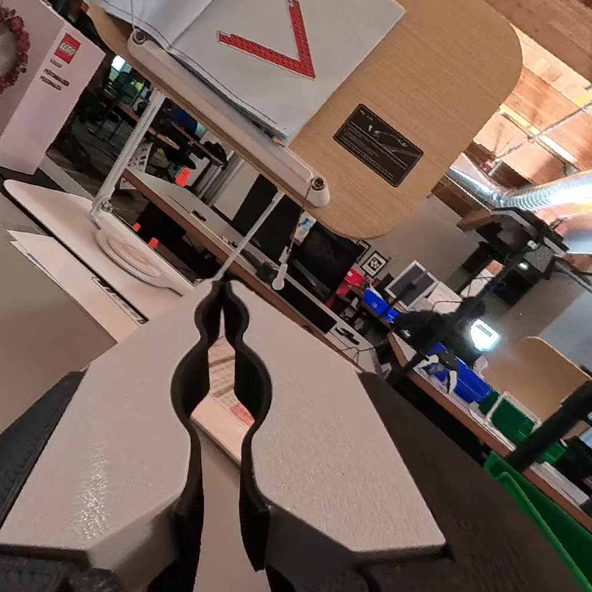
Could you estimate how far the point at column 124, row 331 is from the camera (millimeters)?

322 mm, roughly.

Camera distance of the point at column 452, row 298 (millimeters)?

The depth is 4039 mm.

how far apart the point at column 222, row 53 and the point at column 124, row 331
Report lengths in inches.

approx 9.5 in

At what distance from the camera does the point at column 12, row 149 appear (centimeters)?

The depth is 41.5 cm.

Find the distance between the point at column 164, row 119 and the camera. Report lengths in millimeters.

4331 mm or so.

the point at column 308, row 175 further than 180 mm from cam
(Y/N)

Y

